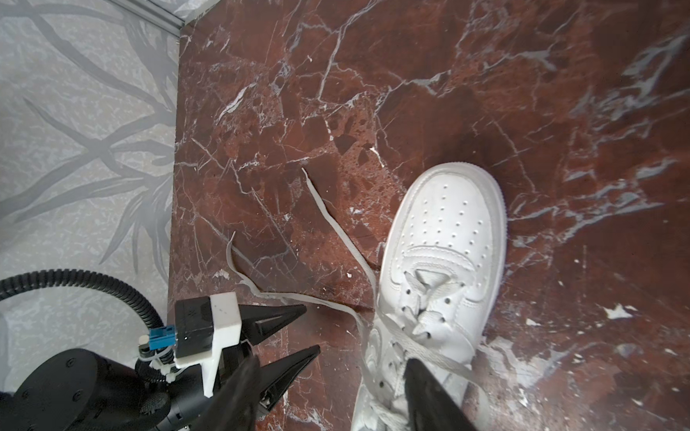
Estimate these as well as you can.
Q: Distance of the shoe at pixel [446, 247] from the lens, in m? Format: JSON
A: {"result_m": 0.195}
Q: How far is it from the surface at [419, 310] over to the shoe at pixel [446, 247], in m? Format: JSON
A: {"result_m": 0.048}
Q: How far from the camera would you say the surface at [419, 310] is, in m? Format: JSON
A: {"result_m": 0.197}
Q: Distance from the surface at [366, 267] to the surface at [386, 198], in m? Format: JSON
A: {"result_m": 0.075}
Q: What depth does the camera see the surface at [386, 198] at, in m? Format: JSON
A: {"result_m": 0.290}
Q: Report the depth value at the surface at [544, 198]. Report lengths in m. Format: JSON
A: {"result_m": 0.217}
